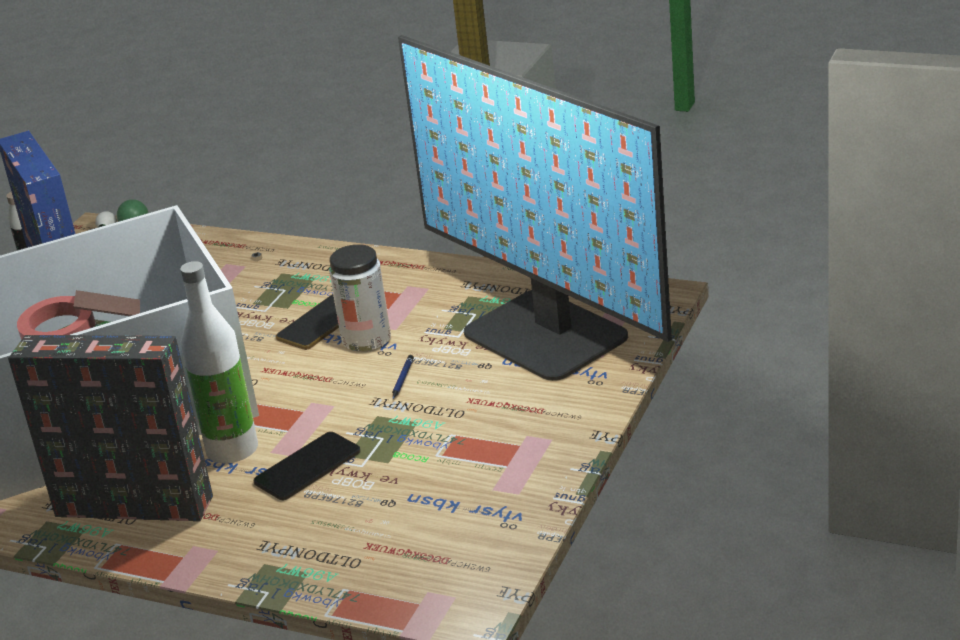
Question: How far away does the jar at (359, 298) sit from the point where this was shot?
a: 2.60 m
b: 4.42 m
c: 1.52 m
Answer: a

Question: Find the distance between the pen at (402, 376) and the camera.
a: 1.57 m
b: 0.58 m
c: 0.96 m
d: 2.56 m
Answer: d

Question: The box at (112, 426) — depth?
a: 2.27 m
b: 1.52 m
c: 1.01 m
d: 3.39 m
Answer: a

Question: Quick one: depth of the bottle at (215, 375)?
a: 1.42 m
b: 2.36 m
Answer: b

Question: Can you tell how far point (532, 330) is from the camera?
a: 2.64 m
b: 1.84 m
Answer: a

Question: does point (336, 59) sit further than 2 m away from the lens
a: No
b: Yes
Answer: b

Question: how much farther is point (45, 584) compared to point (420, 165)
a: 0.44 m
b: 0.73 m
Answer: b

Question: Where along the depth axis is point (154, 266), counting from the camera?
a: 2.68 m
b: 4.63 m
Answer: a

